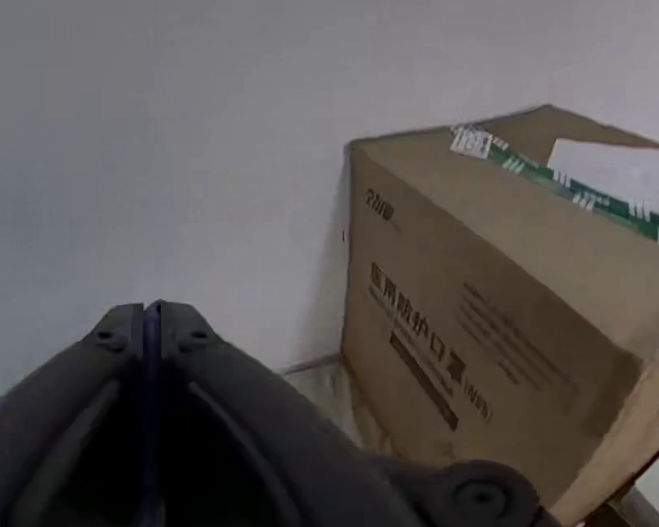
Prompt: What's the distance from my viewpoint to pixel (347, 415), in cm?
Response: It's 94.5 centimetres away.

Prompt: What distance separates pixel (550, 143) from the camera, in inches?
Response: It's about 31.7 inches away.

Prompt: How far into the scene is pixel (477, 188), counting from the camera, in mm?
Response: Close to 679 millimetres.

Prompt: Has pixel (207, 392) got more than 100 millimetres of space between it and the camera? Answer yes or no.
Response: No.

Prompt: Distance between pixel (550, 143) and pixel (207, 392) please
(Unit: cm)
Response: I'd say 87.0 centimetres.

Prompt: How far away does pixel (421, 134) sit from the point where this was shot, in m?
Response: Around 0.877 metres.

